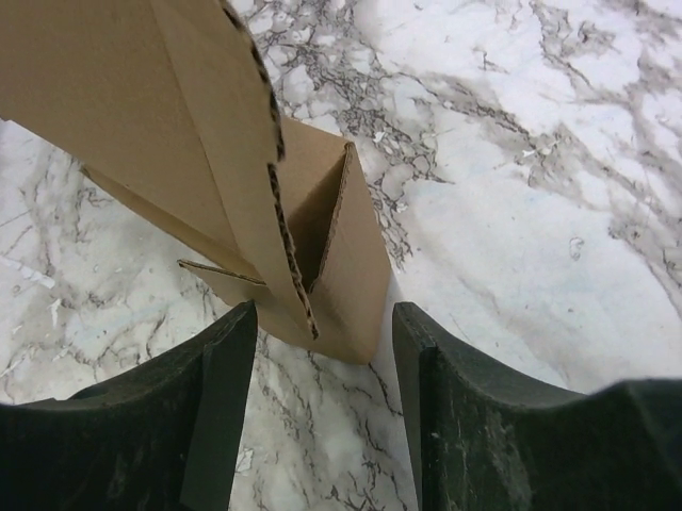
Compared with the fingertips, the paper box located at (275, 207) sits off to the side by 0.008 metres left.
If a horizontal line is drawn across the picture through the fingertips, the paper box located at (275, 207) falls above it.
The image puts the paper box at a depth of 0.088 metres.
